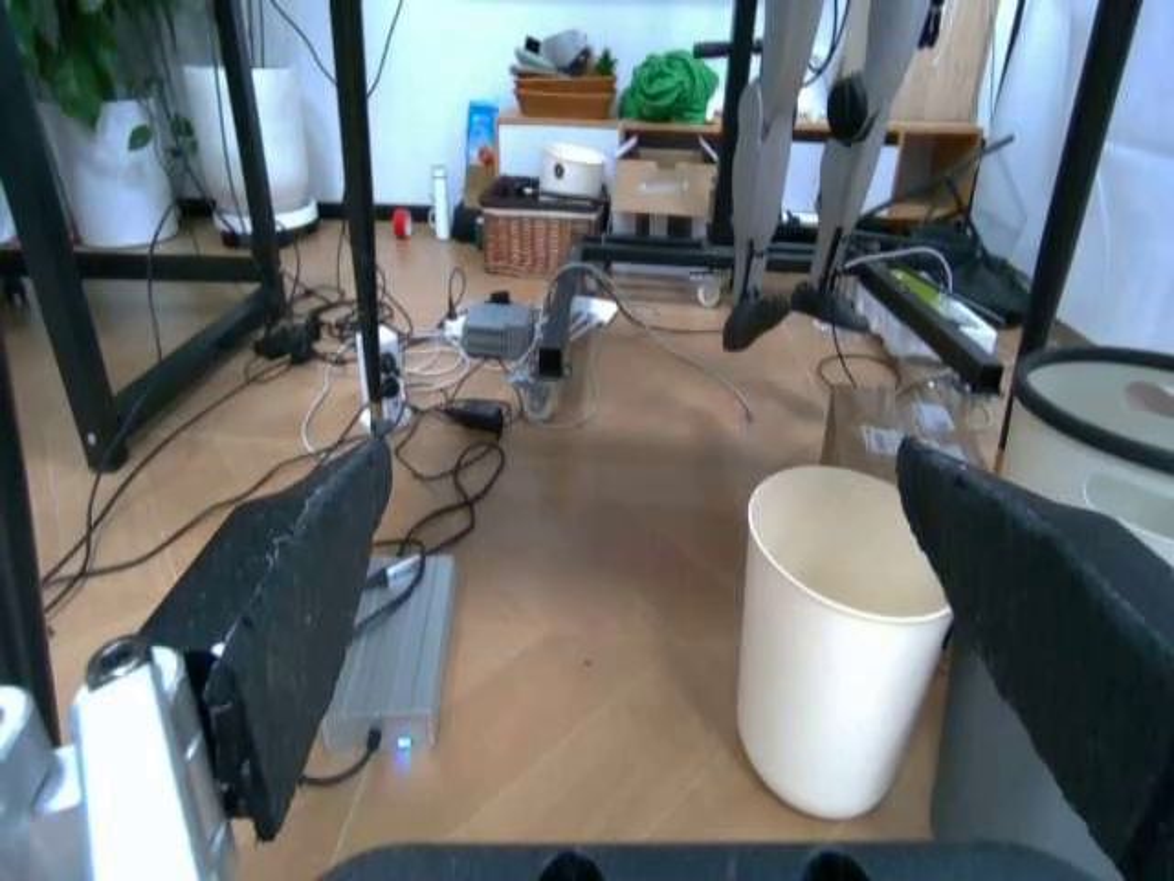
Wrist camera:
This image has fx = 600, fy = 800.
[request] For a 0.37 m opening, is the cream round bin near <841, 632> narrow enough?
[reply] yes
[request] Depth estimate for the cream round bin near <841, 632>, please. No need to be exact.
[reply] 56 cm from the camera.
